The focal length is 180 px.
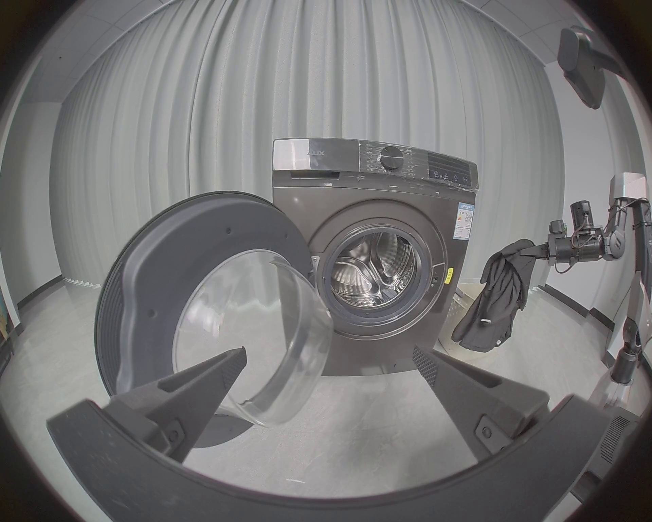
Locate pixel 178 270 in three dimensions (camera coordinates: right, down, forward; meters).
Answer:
(-0.153, 0.010, 0.150)

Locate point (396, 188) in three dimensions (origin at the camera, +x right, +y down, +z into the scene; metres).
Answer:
(0.183, -0.186, 0.415)

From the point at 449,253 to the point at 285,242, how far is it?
48.2 centimetres

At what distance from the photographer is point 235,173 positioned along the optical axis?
0.863m

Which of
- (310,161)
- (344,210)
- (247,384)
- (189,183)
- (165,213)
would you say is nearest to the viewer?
(165,213)

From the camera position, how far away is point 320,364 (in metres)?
0.345

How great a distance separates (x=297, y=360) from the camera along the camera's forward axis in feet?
1.226

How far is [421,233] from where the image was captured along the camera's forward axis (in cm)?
46.8

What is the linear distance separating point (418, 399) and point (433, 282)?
1.582 ft

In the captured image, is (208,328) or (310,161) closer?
(208,328)

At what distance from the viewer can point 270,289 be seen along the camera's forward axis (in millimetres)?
308

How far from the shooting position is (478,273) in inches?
43.85

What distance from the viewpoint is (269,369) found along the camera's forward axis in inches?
13.40

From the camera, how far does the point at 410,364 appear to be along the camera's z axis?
0.642 meters

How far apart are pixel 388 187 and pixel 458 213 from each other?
0.240 meters

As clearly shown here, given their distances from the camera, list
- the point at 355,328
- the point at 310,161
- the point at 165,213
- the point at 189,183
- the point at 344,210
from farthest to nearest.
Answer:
1. the point at 189,183
2. the point at 355,328
3. the point at 344,210
4. the point at 310,161
5. the point at 165,213

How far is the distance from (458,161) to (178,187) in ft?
4.414

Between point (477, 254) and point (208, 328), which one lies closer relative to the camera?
point (208, 328)

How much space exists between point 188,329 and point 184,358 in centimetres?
3.6

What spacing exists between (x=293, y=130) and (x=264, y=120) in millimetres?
181

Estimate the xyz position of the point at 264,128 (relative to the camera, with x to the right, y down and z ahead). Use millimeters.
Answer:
(-331, -714, 789)

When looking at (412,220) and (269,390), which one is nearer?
(269,390)

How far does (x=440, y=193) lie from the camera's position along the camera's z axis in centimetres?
41.6
